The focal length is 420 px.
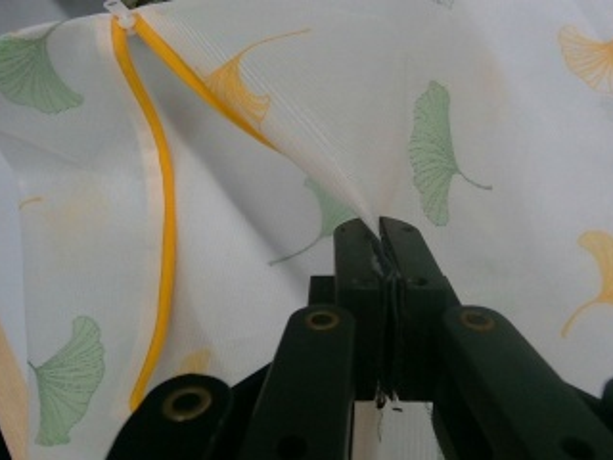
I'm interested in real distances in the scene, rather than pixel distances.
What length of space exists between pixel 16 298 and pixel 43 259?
0.026 metres

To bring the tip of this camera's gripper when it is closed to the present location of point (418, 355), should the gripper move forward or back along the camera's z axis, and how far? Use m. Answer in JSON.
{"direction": "back", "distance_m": 0.034}

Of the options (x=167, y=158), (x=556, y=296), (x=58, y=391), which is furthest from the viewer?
(x=167, y=158)

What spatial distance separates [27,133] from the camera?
0.734 feet

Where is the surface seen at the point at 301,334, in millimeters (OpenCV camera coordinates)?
(-1, 17, 69)

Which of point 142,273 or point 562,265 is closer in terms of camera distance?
point 562,265

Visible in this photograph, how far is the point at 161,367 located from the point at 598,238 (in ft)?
0.689

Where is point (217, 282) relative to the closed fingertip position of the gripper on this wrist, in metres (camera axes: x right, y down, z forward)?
(-0.060, 0.019, 0.096)

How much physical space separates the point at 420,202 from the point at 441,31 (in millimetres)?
108

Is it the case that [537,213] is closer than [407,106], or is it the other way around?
[537,213]

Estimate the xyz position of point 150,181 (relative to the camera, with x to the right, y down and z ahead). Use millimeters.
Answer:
(-85, -27, 234)

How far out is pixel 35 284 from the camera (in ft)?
0.730

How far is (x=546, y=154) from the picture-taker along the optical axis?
19.8 centimetres

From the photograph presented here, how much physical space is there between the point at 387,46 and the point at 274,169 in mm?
93

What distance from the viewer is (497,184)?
7.77 inches

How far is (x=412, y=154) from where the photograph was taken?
210mm

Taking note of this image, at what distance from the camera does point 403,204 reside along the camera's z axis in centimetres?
20.2

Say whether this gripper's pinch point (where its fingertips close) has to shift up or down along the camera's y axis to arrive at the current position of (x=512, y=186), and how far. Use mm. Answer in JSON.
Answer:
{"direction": "up", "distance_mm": 27}

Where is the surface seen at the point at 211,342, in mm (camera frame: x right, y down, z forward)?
(-44, 52, 198)

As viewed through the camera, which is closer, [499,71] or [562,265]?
[562,265]

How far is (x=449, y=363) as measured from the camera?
0.067 meters

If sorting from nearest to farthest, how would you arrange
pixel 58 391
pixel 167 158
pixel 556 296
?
pixel 556 296 < pixel 58 391 < pixel 167 158

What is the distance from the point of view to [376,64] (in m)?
0.221

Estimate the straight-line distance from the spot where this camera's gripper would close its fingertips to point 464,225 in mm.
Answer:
101

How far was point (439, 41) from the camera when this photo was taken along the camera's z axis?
231mm

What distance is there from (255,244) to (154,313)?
5.9 cm

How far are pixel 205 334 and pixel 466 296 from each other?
0.122 m
